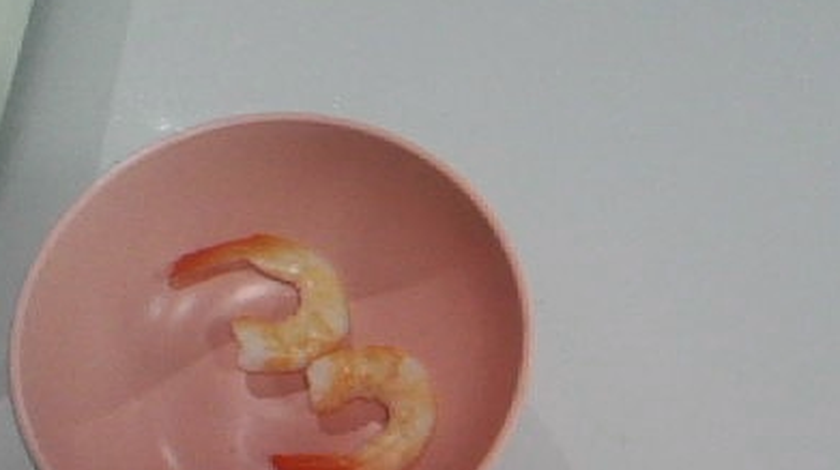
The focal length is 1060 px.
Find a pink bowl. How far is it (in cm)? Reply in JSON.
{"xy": [147, 428], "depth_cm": 31.0}
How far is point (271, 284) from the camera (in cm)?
33.1
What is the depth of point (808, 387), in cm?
33.0
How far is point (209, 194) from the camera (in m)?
0.31
